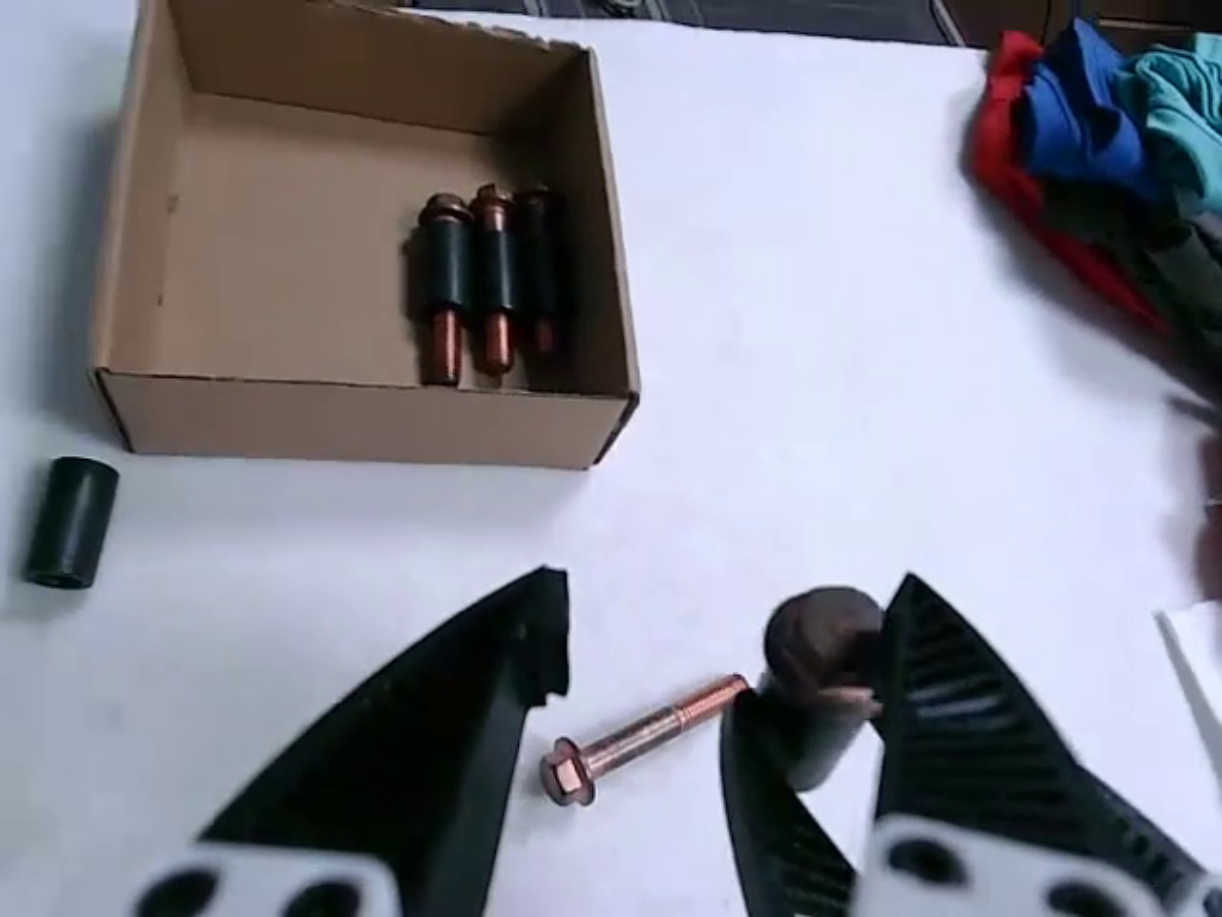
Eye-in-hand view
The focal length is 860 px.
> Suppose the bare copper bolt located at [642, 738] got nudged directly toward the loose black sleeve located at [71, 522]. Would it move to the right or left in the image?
left
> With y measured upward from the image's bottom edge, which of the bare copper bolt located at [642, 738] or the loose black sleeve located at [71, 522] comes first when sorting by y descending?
the loose black sleeve
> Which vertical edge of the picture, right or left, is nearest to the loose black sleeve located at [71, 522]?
left
